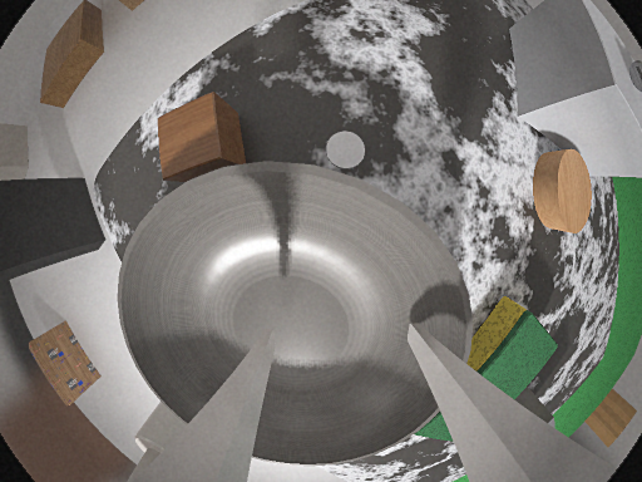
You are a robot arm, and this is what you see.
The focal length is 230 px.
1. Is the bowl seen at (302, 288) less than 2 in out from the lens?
no
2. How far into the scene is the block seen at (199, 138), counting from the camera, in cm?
7.9 cm
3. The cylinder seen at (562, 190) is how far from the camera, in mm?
84 mm
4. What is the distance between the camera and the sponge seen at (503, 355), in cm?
9.5 cm
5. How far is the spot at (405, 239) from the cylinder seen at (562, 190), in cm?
11.8 cm
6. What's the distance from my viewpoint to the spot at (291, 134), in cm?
10.7 cm
